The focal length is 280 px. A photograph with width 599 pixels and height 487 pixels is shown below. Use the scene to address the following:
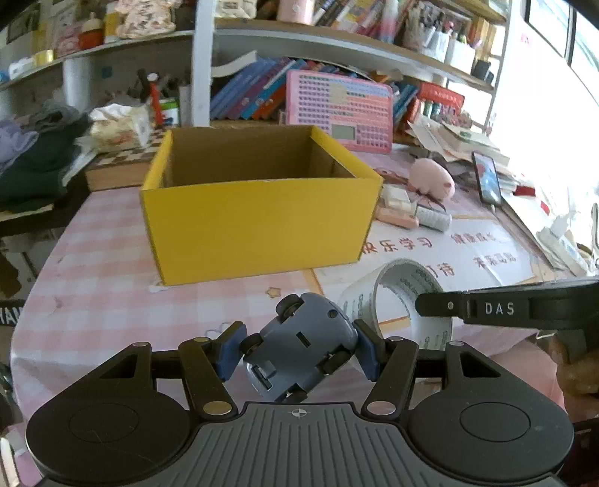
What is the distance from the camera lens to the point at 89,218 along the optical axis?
358 mm

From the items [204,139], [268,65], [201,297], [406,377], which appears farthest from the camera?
[268,65]

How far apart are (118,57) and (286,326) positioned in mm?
1039

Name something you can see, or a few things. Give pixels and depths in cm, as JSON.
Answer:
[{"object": "blue-grey toy car", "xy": [300, 354], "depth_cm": 12.0}, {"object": "open yellow cardboard box", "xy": [258, 221], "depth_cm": 26.3}]

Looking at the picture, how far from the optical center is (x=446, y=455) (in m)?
0.04

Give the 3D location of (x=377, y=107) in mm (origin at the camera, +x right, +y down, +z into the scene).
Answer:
(217, -429, 691)

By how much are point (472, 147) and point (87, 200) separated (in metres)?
0.92

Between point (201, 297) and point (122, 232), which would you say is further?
point (122, 232)

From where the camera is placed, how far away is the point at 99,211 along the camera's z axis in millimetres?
374

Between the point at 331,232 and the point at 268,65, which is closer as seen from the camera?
the point at 331,232

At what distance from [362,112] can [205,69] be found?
1.402 ft

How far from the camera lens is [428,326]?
8.23 inches

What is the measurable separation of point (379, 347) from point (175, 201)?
0.667 ft

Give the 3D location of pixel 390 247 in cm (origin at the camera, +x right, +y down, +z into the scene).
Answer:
(12.9, -1.7, 39.0)

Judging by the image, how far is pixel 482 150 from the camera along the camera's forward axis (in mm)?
626

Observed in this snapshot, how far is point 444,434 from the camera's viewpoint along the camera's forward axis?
0.152 ft

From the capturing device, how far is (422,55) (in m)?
0.58

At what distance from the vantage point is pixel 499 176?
63.9 cm
